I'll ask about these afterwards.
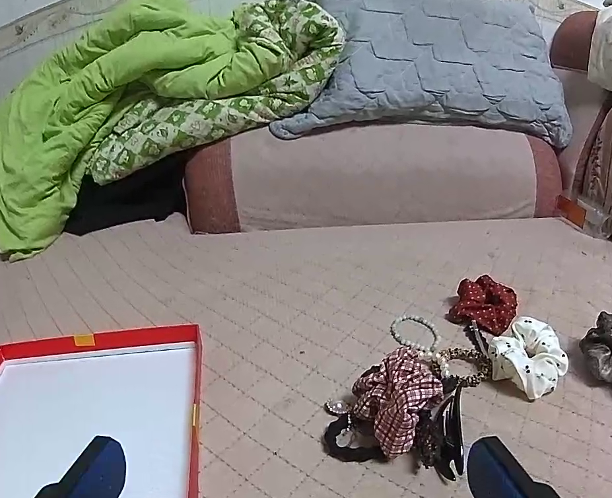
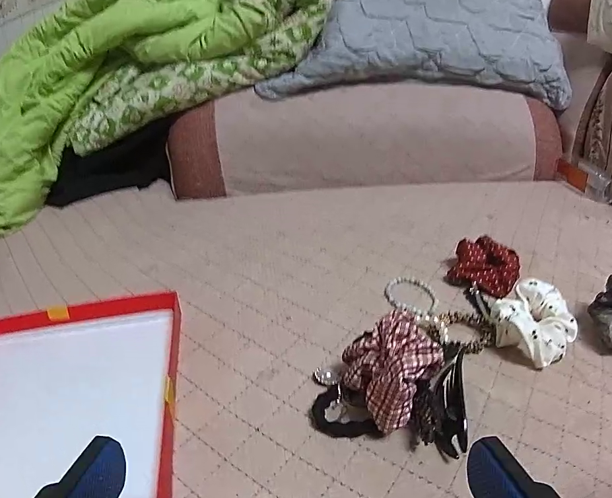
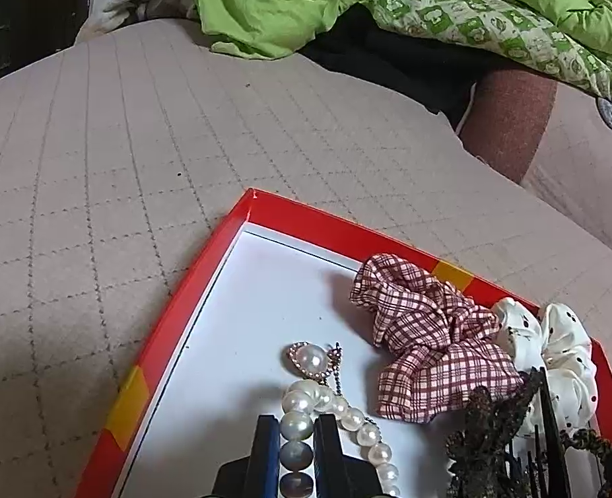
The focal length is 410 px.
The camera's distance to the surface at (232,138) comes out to 322 mm.
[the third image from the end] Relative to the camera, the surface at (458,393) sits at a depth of 272 mm.
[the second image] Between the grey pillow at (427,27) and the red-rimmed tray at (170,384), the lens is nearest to the red-rimmed tray.
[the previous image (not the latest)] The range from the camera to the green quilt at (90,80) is 678 mm.
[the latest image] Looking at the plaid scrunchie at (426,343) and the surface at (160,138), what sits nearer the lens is the plaid scrunchie at (426,343).
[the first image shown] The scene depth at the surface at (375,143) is 748 mm.
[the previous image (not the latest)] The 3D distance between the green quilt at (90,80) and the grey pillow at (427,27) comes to 652 mm.
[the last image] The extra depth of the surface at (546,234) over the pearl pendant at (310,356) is 246 mm.
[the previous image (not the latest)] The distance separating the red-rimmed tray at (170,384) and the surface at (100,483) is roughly 207 mm.
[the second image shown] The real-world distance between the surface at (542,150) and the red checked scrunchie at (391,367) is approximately 730 mm.
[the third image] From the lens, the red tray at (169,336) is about 142 mm away.
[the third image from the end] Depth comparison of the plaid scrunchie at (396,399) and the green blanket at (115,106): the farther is the green blanket.
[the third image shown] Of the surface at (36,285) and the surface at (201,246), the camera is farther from the surface at (201,246).
